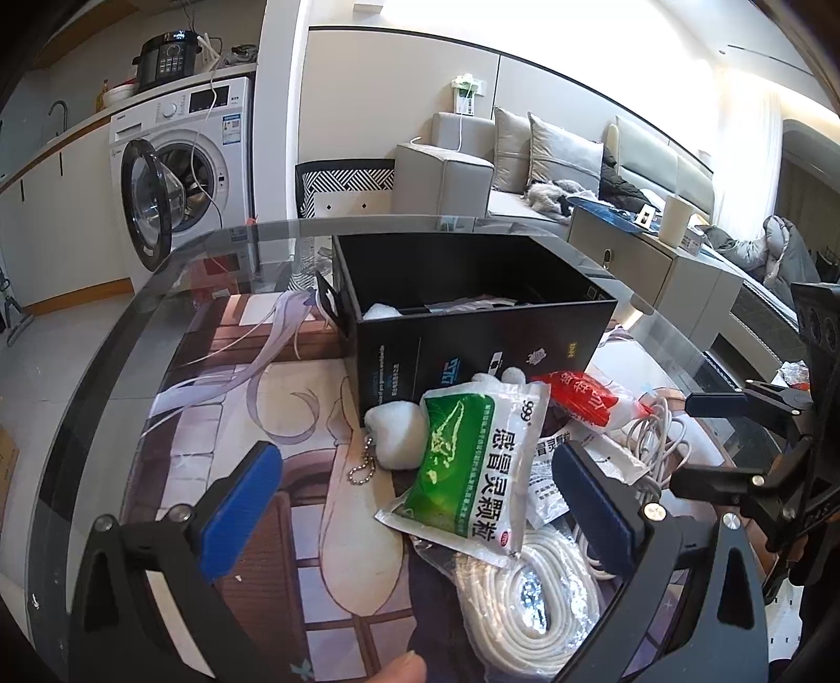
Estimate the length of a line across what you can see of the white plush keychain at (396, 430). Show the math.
Physical span ≈ 3.7 cm
Edges: (393, 401), (401, 470)
Span in pixels = √((401 - 393)² + (470 - 401)²) = 69 px
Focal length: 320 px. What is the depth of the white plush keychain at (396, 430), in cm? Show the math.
Depth = focal length · physical span / span in pixels = 320 · 3.7 / 69 = 17.2 cm
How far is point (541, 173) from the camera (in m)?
1.269
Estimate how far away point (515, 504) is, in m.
0.121
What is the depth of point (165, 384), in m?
0.184
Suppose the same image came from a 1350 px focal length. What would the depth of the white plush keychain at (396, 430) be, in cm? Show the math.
Depth = focal length · physical span / span in pixels = 1350 · 3.7 / 69 = 72.4 cm
